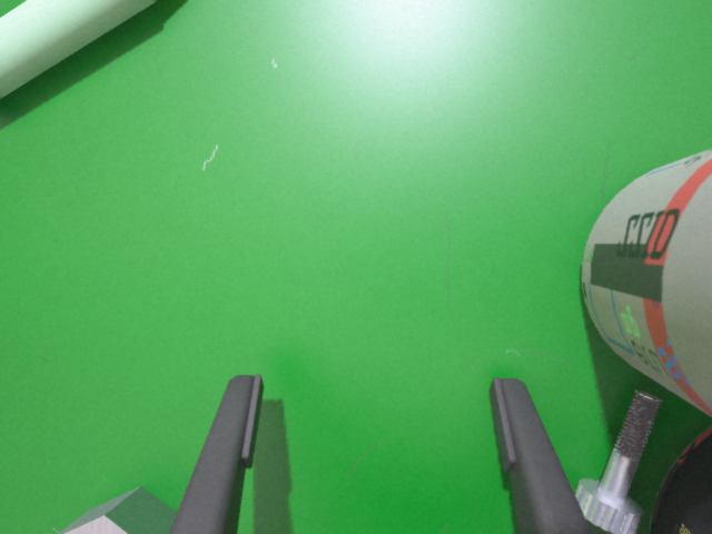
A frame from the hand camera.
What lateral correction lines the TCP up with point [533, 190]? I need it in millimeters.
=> Something like 39 mm to the right.
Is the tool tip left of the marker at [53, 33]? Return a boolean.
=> false
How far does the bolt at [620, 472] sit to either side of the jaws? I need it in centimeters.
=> Approximately 5.6 cm to the right.
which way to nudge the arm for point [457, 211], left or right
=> My answer: right.
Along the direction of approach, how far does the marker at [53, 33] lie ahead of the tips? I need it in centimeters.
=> Approx. 6.8 cm.
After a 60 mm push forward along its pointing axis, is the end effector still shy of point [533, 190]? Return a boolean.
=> false
